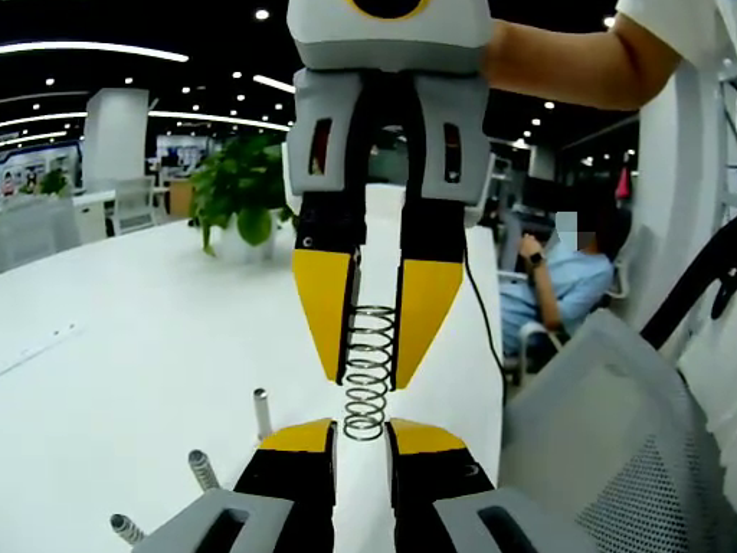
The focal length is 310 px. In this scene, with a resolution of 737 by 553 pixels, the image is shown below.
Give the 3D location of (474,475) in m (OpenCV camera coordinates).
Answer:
(0.029, 0.053, 0.065)

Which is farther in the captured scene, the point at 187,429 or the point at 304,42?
the point at 187,429

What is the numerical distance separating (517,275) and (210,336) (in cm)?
135.4

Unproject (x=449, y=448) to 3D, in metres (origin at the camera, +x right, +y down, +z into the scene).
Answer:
(0.025, 0.052, 0.080)

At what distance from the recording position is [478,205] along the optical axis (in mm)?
106

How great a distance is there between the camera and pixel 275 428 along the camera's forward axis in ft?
0.853

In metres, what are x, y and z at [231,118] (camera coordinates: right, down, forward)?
(-2.772, -3.236, 5.176)

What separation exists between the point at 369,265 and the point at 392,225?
1.900 feet

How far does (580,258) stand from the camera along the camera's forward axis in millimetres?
895

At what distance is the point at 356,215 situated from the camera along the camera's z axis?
4.42 inches

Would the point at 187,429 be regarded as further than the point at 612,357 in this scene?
Yes

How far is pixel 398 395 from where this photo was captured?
32.9cm

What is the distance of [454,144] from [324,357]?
93 millimetres

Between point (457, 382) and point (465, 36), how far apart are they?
1.187 ft

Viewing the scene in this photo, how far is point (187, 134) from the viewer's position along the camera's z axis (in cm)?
495.4

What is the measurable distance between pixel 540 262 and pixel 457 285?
1062 millimetres

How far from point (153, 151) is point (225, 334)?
20.188 feet

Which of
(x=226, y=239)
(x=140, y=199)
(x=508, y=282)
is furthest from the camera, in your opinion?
(x=140, y=199)

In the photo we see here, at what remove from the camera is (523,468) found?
0.229 m

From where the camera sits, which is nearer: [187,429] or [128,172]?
[187,429]

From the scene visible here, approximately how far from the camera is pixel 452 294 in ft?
0.332

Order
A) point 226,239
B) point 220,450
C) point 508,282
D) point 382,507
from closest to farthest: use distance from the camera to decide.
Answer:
1. point 382,507
2. point 220,450
3. point 226,239
4. point 508,282

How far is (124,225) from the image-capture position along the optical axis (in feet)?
7.059
